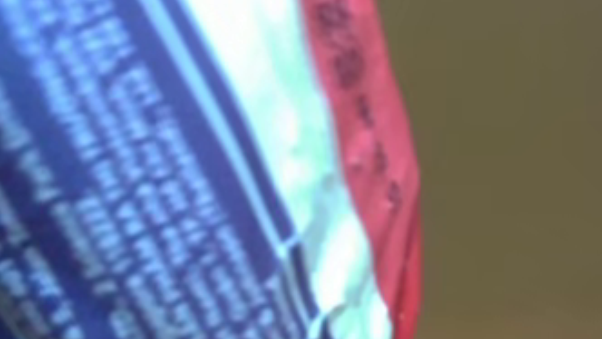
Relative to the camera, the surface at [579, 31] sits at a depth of 43.7 cm.
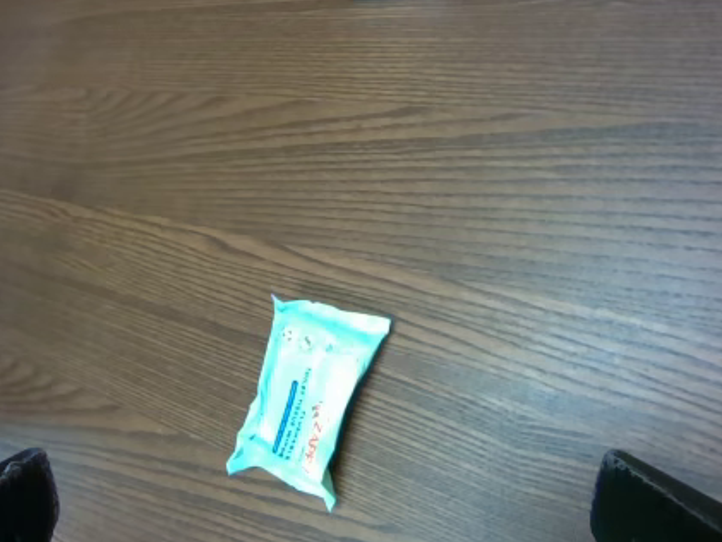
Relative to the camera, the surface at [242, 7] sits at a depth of 50.2 cm.
